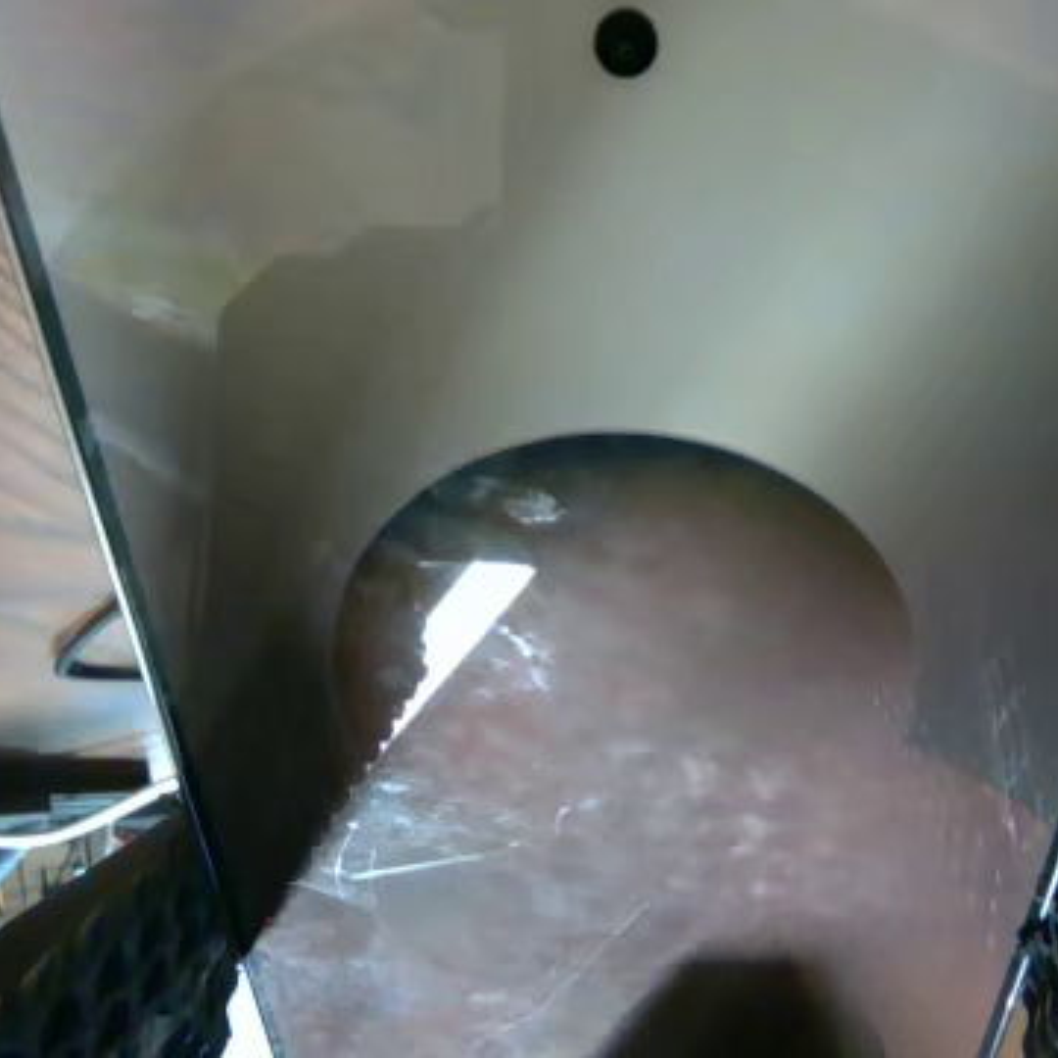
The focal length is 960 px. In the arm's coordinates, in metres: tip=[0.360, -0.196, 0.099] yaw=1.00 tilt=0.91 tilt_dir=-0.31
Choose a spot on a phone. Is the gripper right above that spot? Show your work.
Phone: pixel (650, 339)
Going straight down, the gripper lands at: (601, 867)
Gap right in the image ≈ 0.015 m
Gap up in the image ≈ 0.041 m
Image right, in the arm's axes = (cos(yaw), sin(yaw)) = (cos(1.00), sin(1.00)) = (0.540, 0.841)
Image up, in the arm's axes = (-sin(yaw), cos(yaw)) = (-0.841, 0.540)
Move = gap right * image right + gap up * image up = 0.015 * (0.540, 0.841) + 0.041 * (-0.841, 0.540) = (-0.026, 0.035) m
New position = tip + move = (0.360, -0.196) + (-0.026, 0.035) = (0.334, -0.161) m
Length of the move = sqrt((-0.026)^2 + 0.035^2) = 0.044 m
Lined up (within 0.02 m)? 0.044 >= 0.02, so no
